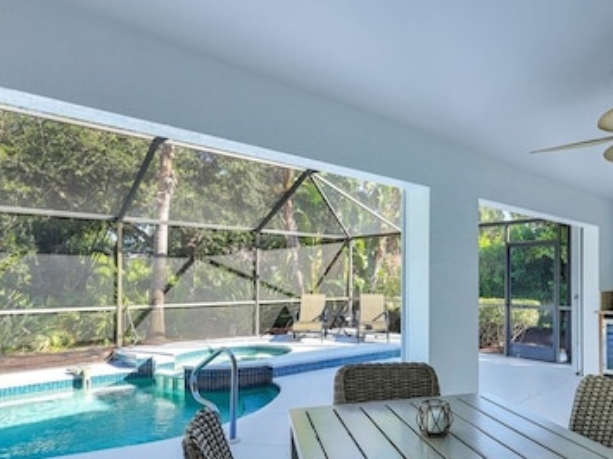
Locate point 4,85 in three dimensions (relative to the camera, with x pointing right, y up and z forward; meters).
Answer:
(-1.23, 0.59, 2.37)

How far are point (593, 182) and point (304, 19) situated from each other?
15.5ft

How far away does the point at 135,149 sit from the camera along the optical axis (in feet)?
20.5

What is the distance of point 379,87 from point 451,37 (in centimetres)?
65

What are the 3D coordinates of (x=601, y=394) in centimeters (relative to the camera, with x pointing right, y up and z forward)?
(126, -70, 178)

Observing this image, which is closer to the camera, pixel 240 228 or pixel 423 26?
pixel 423 26

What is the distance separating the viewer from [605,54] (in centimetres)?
288

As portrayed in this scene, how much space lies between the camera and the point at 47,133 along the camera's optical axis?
5826 millimetres

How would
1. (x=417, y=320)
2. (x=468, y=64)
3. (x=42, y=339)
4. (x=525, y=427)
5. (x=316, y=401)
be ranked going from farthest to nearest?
(x=42, y=339) → (x=316, y=401) → (x=417, y=320) → (x=468, y=64) → (x=525, y=427)

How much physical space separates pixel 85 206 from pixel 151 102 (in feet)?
14.8

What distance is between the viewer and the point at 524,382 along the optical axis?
5.51 metres

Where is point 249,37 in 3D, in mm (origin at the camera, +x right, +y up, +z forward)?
(-263, 1000, 2735)

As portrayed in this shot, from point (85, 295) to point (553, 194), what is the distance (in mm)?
6329

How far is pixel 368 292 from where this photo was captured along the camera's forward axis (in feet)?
30.0

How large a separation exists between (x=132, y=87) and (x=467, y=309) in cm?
307

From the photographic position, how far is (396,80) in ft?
10.4

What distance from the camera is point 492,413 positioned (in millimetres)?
1973

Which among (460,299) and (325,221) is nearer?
(460,299)

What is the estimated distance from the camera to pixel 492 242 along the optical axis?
768 cm

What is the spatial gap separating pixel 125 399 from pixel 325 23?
16.9ft

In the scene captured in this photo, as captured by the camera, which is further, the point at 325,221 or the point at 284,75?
the point at 325,221

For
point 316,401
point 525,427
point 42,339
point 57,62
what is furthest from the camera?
point 42,339

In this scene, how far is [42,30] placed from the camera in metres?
2.47
